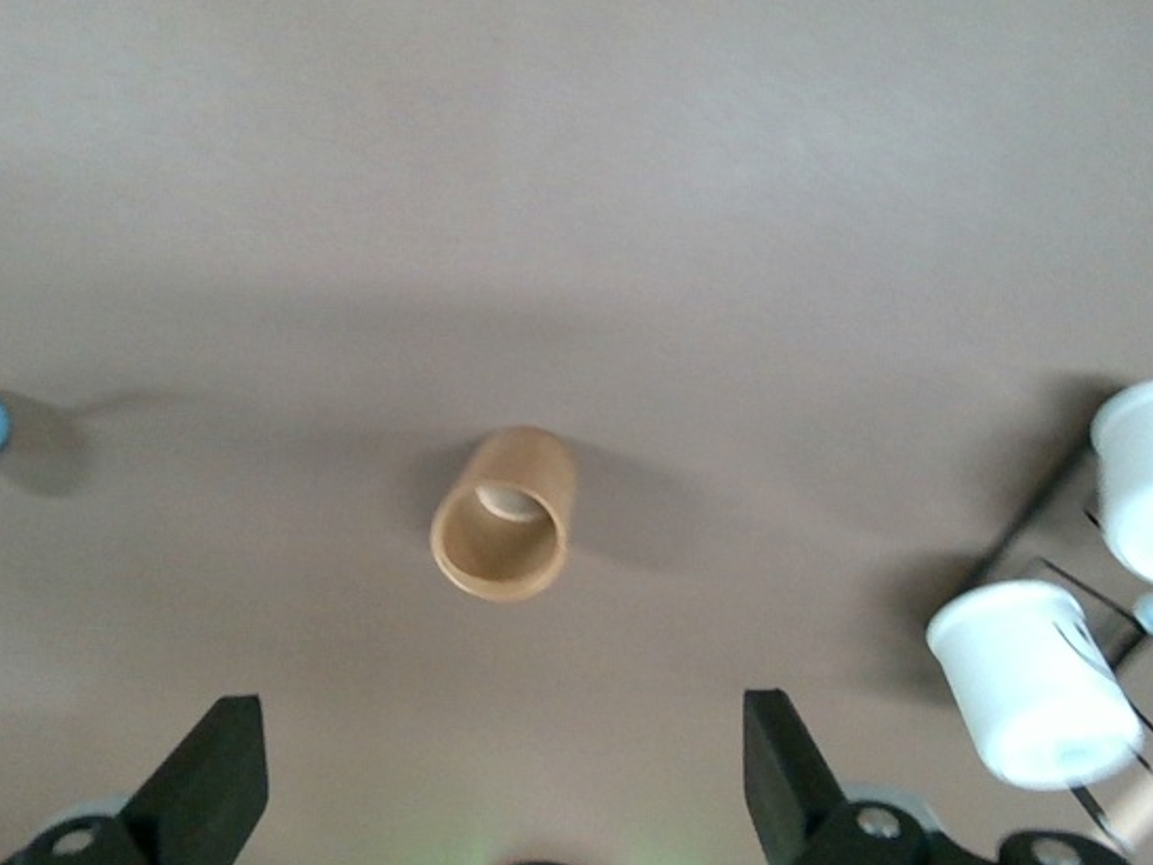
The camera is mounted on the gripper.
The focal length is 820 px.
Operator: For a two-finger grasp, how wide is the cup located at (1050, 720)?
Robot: roughly 87 millimetres
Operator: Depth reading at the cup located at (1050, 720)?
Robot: Roughly 444 millimetres.
